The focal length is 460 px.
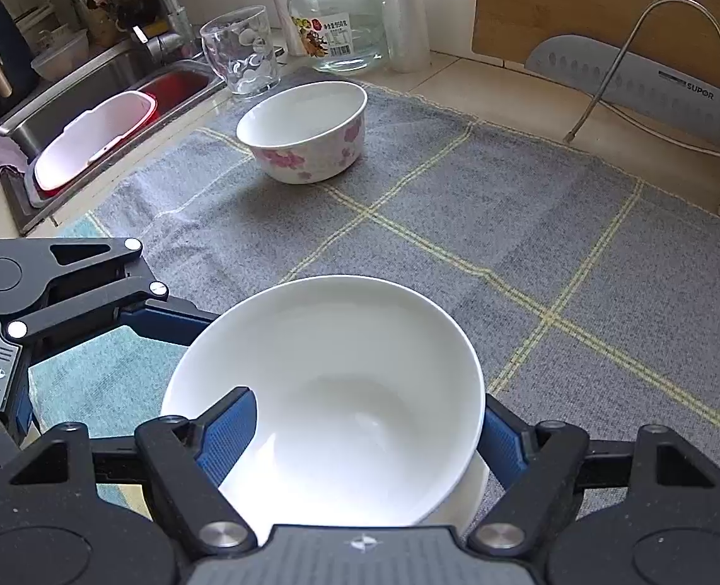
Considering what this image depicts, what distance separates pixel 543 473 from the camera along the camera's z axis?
7.3cm

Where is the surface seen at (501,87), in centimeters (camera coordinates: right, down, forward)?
(14.7, -21.3, 44.0)

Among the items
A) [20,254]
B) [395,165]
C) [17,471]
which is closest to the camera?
[17,471]

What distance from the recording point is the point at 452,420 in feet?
0.44

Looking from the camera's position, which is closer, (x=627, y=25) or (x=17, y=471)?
(x=17, y=471)

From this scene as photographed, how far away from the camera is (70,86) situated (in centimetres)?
86.6

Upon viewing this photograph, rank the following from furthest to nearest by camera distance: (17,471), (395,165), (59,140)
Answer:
(59,140), (395,165), (17,471)

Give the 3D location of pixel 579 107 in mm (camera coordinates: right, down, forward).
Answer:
(214, -180, 398)

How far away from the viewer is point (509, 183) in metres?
0.34

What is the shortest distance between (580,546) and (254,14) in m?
0.59

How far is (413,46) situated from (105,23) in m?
0.95

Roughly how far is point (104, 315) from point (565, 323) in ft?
0.79

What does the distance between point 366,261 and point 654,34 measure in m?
0.28

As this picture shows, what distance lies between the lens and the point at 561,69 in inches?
13.17

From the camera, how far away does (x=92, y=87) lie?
902 millimetres

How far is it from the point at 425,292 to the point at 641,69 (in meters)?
0.24

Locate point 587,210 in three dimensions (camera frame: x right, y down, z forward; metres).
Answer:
(0.165, -0.059, 0.309)

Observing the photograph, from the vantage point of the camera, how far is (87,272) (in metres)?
0.17

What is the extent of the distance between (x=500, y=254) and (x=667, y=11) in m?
0.24

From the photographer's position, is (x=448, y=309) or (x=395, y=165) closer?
(x=448, y=309)

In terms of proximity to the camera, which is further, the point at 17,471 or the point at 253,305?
the point at 253,305

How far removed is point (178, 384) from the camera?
15.0cm

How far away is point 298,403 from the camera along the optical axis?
167mm
